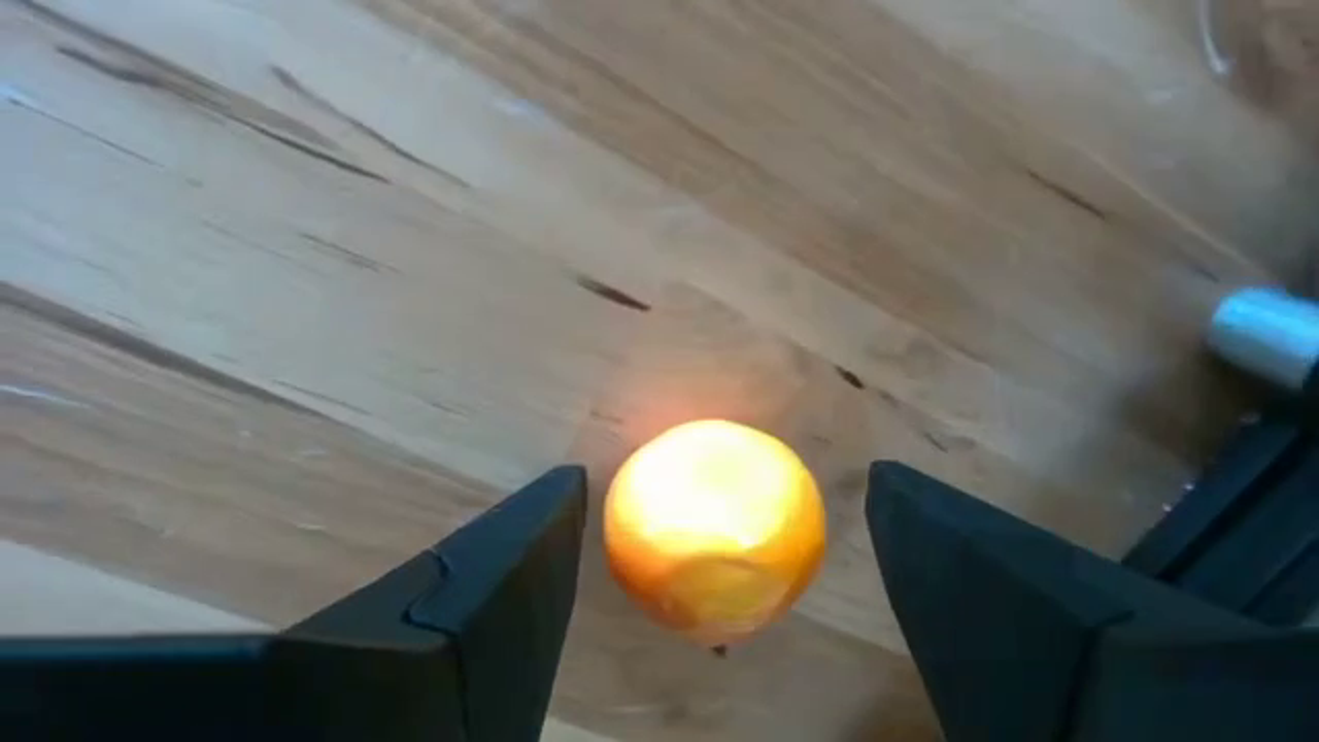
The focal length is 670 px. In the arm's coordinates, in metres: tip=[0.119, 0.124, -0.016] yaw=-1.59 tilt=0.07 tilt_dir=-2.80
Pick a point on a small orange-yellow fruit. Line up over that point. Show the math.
Small orange-yellow fruit: at (718, 524)
Going straight down, the gripper lands at: (737, 483)
Gap right in the image ≈ -0.005 m
Gap up in the image ≈ 0.006 m, after correcting for the viewing angle (in raw pixels, the point is below the landing spot)
Image right, in the arm's axes = (cos(yaw), sin(yaw)) = (cos(-1.59), sin(-1.59)) = (-0.019, -1.000)
Image up, in the arm's axes = (-sin(yaw), cos(yaw)) = (1.000, -0.019)
Move = gap right × image right + gap up × image up = -0.005 × (-0.019, -1.000) + 0.006 × (1.000, -0.019) = (0.006, 0.005) m
Goal = tip + move = (0.119, 0.124) + (0.006, 0.005) = (0.125, 0.129) m
Distance to move = √(0.006² + 0.005²) = 0.008 m
Lined up before moving (within 0.02 m)? 0.008 < 0.02, so yes
